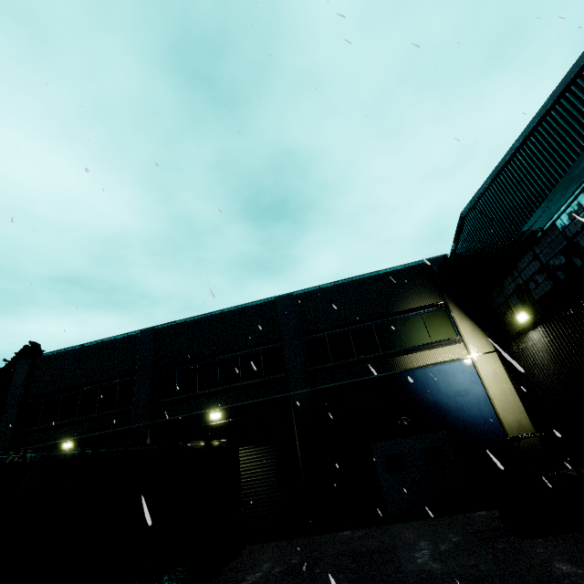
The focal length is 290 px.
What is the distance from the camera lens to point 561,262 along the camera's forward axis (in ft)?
27.2

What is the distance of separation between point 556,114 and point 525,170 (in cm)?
165

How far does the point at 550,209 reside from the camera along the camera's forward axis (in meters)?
8.05

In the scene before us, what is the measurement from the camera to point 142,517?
21.9 ft

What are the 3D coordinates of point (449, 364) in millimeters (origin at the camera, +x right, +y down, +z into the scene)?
(6797, 3133, 12609)

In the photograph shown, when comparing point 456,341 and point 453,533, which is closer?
point 453,533

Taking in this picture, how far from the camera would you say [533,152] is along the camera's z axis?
8.16 metres

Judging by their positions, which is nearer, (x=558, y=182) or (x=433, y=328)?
(x=558, y=182)

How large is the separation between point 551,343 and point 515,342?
1.96 meters

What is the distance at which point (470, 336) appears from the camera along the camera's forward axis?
12.7 metres

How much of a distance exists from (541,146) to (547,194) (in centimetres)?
129

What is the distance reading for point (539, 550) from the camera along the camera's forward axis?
6754mm

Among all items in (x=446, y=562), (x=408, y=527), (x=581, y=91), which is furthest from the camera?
(x=408, y=527)

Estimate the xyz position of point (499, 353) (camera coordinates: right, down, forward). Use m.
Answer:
(8.88, 2.63, 12.48)

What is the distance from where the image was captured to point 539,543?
7.10 m

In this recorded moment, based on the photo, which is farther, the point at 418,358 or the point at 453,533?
the point at 418,358

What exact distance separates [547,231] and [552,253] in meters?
0.66

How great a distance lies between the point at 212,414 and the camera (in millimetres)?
13648

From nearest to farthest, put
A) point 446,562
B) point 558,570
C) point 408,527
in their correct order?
point 558,570, point 446,562, point 408,527

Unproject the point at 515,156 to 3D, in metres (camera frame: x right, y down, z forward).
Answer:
(6.78, -4.11, 8.87)

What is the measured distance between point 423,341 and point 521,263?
16.5 feet

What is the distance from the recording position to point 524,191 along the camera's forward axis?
8.84m

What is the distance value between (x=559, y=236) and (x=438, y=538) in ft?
30.5
